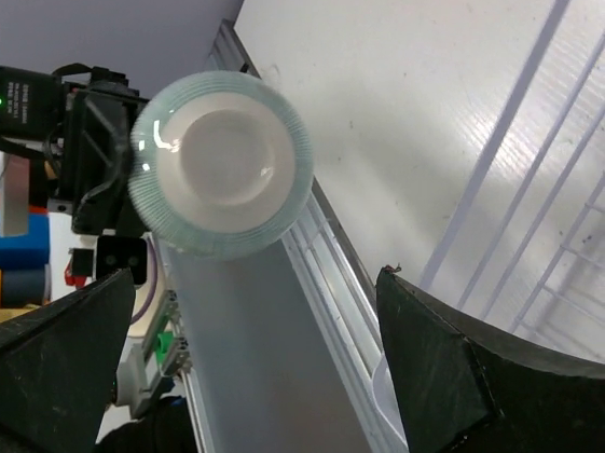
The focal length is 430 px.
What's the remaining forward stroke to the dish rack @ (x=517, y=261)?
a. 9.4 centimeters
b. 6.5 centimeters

a.

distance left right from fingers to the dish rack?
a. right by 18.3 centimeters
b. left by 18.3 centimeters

a.

